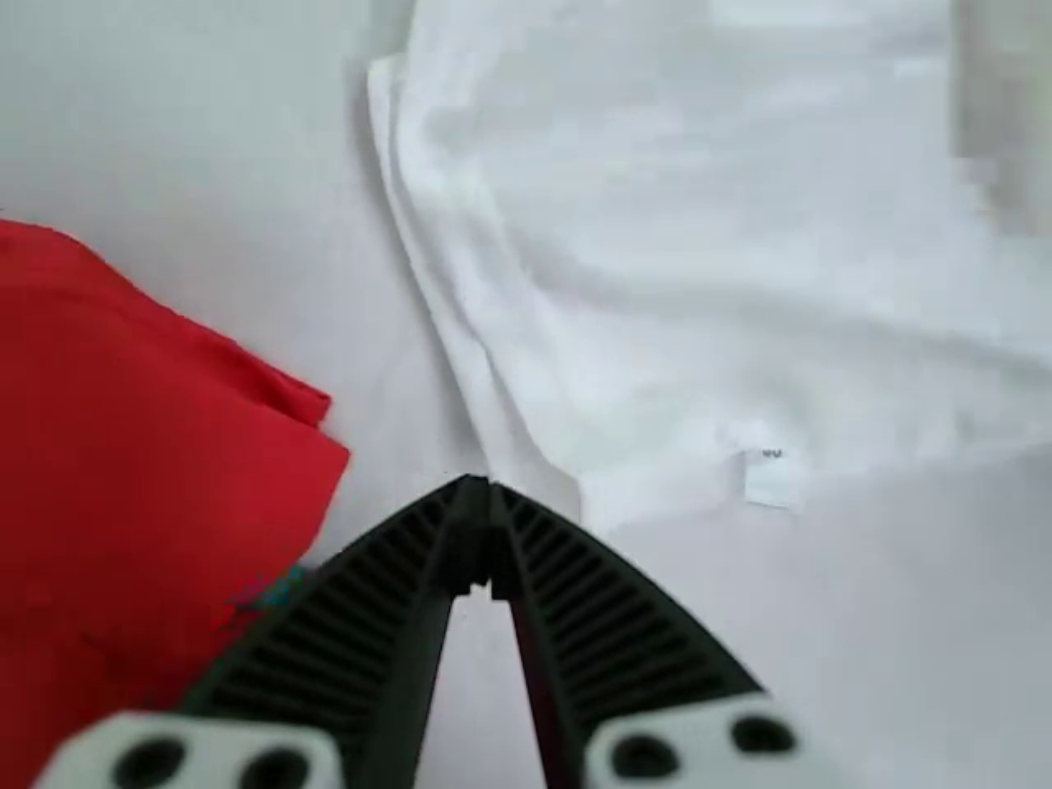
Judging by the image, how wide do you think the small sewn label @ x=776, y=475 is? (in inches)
0.6 inches
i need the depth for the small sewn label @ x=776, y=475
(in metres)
0.199 metres
